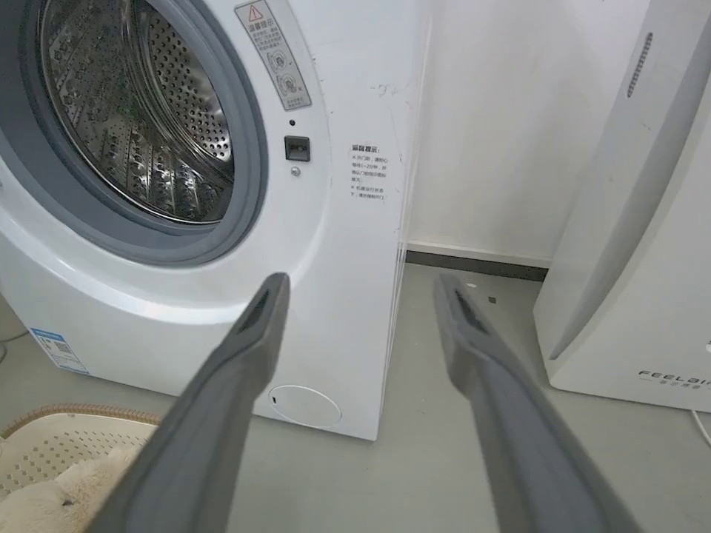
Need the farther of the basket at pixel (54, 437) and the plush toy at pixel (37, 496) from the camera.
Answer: basket
